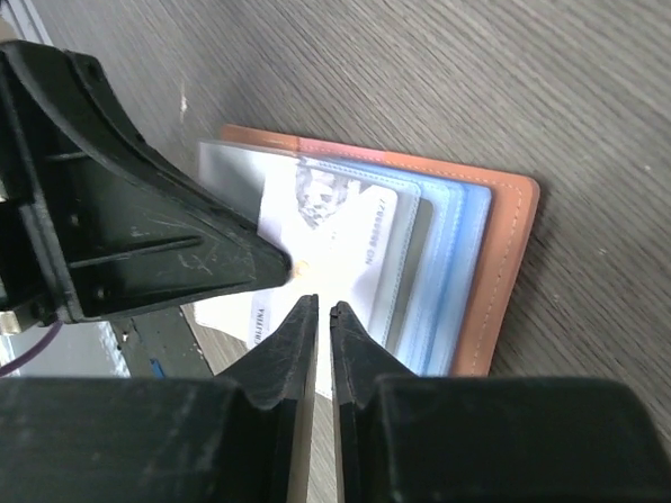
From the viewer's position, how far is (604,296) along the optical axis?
11.9 cm

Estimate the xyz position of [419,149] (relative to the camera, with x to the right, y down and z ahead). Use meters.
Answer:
(0.029, -0.035, 0.153)

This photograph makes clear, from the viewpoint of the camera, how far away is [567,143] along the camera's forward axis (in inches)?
4.78

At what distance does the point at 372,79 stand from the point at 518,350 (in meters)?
0.107

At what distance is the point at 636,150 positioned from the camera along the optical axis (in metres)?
0.111

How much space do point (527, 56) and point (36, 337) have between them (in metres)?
0.614

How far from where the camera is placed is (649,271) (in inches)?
4.40

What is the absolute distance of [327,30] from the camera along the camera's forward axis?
17.6 centimetres

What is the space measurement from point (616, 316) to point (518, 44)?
0.266ft

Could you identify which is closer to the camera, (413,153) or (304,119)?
(413,153)

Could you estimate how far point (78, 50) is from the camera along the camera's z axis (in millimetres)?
358

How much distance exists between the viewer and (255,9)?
8.05 inches

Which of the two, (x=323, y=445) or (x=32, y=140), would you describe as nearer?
(x=32, y=140)

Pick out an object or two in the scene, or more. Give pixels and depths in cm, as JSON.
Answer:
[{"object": "printed card", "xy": [334, 239], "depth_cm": 16.5}]

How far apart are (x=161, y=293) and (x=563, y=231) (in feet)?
0.473

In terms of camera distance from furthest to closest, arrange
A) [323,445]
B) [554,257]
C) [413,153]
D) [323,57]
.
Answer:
1. [323,445]
2. [323,57]
3. [413,153]
4. [554,257]

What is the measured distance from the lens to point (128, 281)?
17.3cm

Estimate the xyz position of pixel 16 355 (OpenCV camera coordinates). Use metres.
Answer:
(-0.466, 0.151, 0.630)
